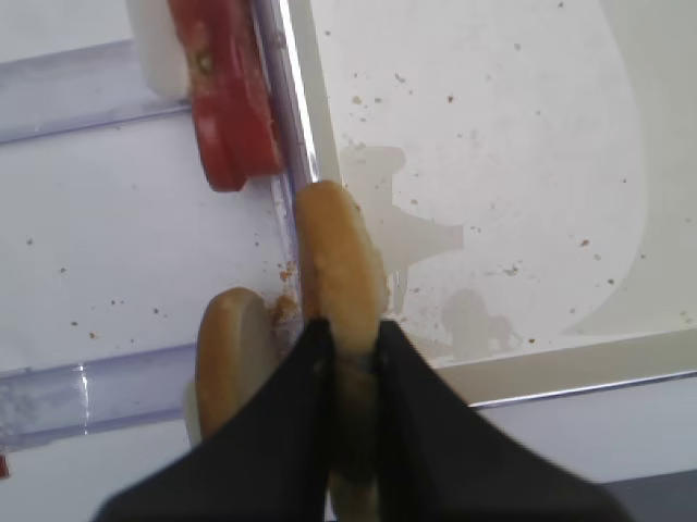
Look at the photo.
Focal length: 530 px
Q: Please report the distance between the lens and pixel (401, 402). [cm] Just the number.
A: 8.2
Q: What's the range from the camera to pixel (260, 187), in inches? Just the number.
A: 9.5
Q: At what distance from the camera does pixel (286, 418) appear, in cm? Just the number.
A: 7.7
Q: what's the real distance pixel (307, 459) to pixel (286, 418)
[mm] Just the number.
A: 9
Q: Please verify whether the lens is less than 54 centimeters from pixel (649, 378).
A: Yes
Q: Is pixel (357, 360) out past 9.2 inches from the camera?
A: No
